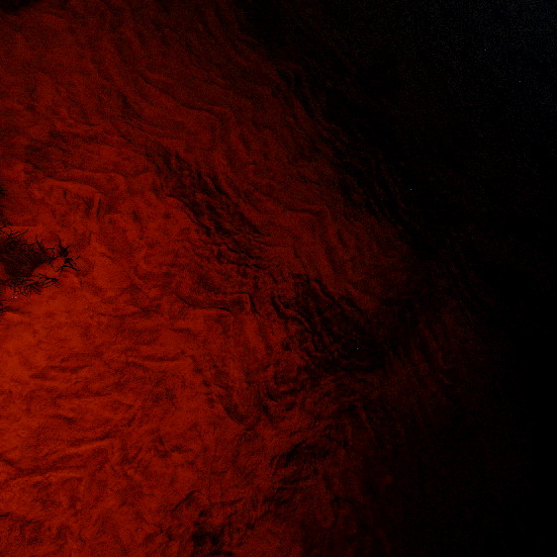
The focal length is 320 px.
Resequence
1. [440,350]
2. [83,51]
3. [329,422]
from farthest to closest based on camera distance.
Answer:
[440,350]
[83,51]
[329,422]

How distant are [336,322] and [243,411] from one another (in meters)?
1.19

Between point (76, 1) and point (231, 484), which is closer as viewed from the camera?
point (231, 484)

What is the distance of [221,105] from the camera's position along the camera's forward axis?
330cm

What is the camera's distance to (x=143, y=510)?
1941 mm

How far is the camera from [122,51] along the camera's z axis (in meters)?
3.03

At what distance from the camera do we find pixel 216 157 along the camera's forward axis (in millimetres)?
3048

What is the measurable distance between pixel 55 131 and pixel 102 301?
4.73ft

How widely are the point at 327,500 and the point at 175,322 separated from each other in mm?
1824

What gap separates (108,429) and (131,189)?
1810 millimetres

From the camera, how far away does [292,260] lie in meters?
3.03

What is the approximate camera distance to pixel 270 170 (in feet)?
10.9

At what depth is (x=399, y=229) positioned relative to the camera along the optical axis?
12.6ft

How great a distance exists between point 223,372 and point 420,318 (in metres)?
2.26

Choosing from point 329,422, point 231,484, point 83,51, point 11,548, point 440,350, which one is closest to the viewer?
point 11,548

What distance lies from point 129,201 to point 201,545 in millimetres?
2511

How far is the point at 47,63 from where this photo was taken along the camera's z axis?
267 cm

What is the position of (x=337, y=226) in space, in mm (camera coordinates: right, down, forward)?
(640, -556, 3399)

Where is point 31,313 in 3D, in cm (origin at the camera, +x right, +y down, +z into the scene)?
(-160, 23, 205)

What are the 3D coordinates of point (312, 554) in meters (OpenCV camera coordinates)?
(0.25, 2.02, 2.25)

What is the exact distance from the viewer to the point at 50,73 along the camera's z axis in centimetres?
266

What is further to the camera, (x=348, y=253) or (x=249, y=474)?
(x=348, y=253)

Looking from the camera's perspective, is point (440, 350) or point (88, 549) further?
point (440, 350)
